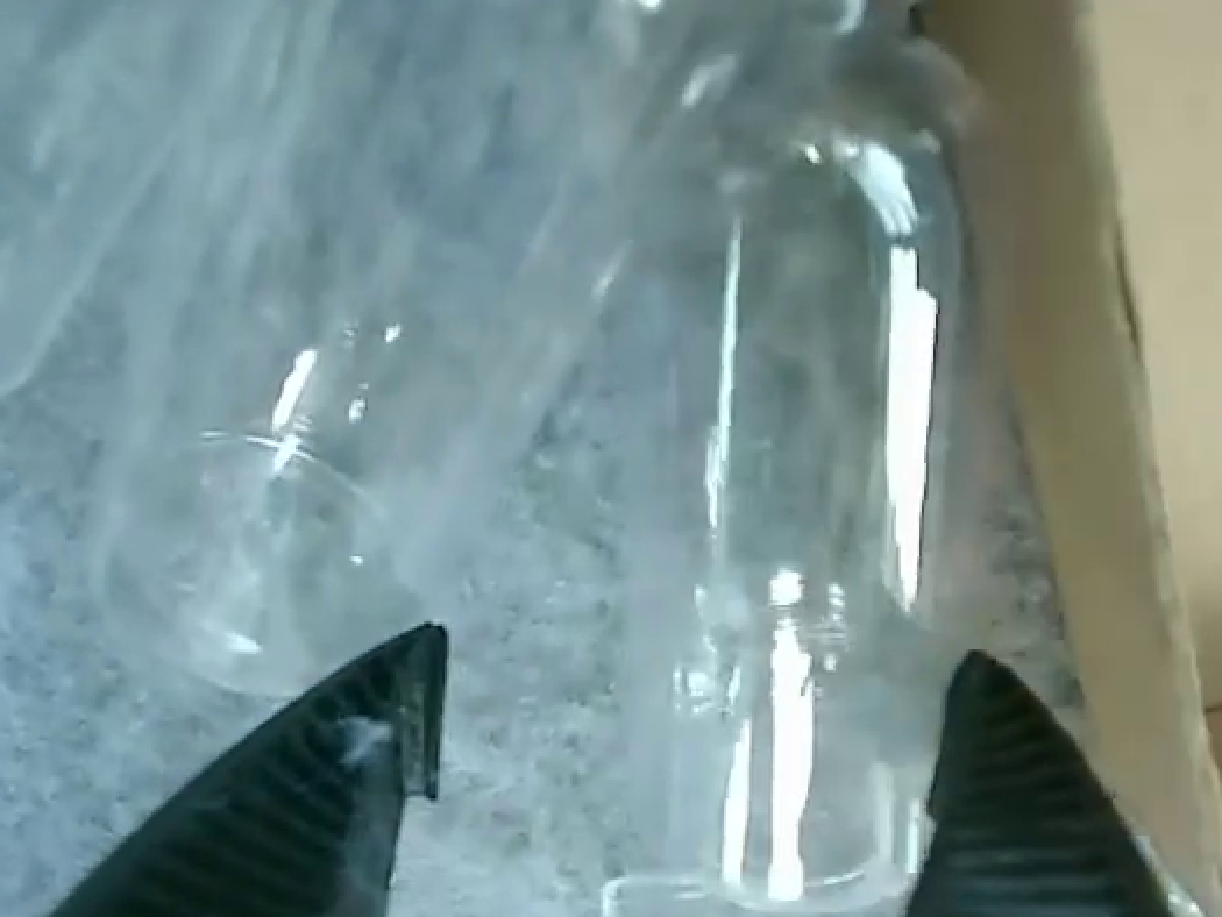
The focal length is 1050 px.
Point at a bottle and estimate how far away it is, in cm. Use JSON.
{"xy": [799, 205], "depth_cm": 12.8}
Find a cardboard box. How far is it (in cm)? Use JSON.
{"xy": [1104, 19], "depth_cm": 11.8}
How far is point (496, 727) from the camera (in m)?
0.157
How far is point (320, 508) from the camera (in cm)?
14.3
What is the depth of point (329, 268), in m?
0.131
